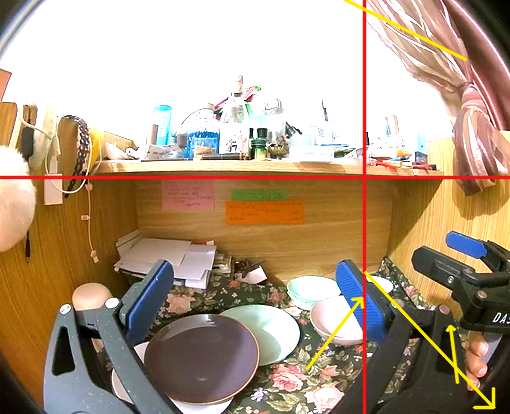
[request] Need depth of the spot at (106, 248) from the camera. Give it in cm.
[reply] 32.3 centimetres
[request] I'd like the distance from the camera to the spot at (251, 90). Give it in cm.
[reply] 41.3 centimetres
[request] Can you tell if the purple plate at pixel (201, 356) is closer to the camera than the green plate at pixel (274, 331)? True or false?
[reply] true
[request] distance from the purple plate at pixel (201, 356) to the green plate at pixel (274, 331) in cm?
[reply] 16.2 centimetres
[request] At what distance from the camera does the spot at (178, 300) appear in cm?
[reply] 35.5 centimetres
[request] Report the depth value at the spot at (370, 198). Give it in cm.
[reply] 52.1 centimetres
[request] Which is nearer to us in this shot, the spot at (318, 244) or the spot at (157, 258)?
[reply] the spot at (157, 258)
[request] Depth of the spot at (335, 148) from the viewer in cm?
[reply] 31.1 centimetres
